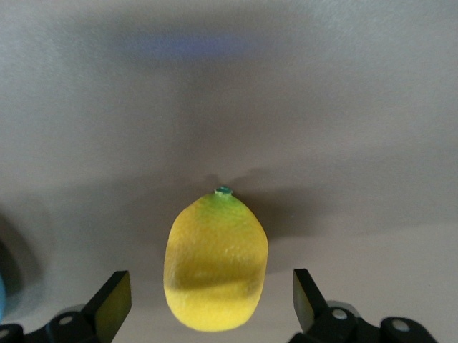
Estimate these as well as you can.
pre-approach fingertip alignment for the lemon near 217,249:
right 0.4 centimeters, up 2.2 centimeters
